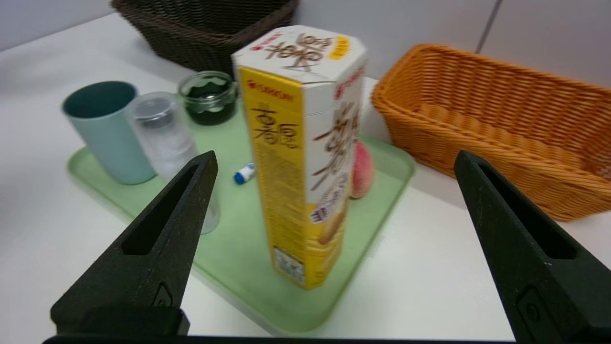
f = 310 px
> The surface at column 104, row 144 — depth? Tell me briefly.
Somewhere near 315mm.
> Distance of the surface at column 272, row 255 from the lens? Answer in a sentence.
Its depth is about 278mm.
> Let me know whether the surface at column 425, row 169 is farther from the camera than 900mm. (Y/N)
N
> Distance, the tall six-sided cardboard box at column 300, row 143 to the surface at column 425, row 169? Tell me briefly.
approx 300mm
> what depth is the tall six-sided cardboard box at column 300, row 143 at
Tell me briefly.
About 154mm from the camera.
